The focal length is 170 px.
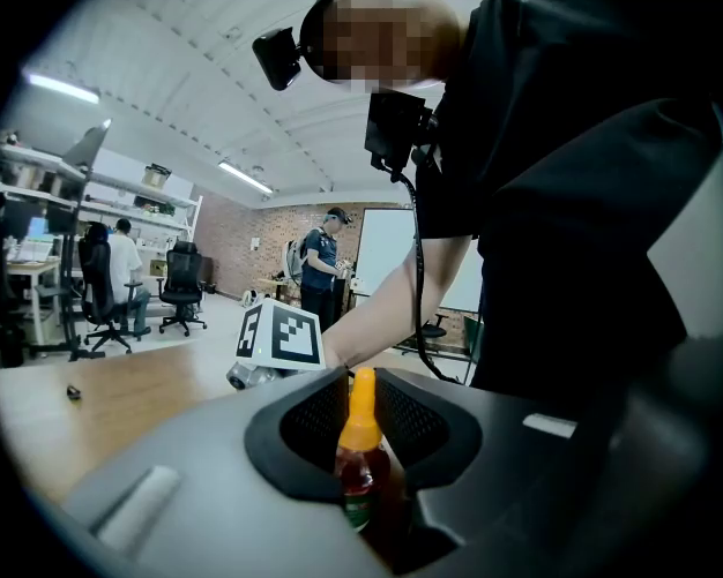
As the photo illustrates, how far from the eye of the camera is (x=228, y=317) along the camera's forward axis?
8.690 feet

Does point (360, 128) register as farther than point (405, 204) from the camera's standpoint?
No

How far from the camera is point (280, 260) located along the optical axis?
11.887 ft

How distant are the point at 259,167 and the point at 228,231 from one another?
293.7 cm

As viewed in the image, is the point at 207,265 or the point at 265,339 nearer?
the point at 265,339

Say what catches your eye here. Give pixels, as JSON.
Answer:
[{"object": "small bottle", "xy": [362, 466]}]

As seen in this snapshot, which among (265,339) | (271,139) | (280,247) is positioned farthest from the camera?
(280,247)

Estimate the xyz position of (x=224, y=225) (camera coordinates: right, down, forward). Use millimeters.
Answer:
(-4014, -1845, 4173)

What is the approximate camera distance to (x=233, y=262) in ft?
13.173

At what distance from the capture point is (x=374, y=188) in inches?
125.81

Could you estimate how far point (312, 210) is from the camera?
11.421 feet

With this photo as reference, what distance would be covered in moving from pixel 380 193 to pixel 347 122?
4.952 ft

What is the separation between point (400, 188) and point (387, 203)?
14.62 inches

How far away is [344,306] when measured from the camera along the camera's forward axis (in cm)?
323.1

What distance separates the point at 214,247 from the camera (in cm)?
426.2

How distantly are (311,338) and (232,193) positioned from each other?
475.4 centimetres

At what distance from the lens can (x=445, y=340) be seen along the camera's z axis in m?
2.665

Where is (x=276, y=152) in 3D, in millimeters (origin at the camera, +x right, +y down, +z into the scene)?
(-1429, -2280, 2298)
